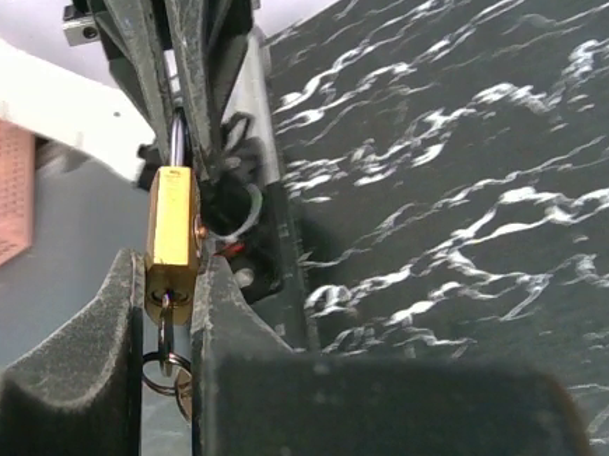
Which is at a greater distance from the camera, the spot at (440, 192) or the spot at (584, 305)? the spot at (440, 192)
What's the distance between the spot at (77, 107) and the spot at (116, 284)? approx. 40.8 centimetres
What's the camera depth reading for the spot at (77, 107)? approx. 47.8 centimetres
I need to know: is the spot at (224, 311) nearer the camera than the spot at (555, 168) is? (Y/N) Y
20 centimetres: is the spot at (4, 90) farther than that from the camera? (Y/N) Y
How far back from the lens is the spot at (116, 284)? approx. 11.6 centimetres
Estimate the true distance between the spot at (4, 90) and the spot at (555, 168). approx. 43.1 centimetres
